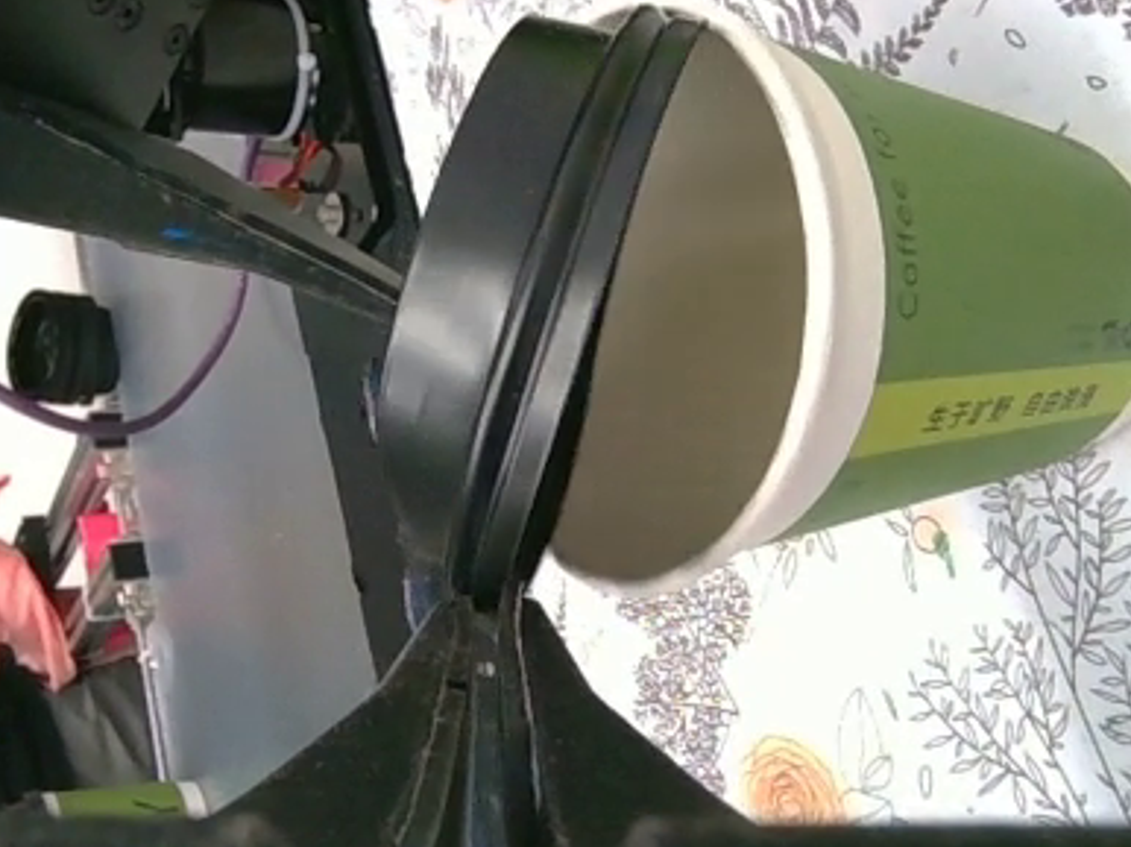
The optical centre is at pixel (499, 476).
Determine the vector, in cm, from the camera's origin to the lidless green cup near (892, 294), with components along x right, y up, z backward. (4.9, 2.3, -14.3)
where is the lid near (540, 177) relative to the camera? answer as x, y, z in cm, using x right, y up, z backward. (0.4, 3.2, -12.4)
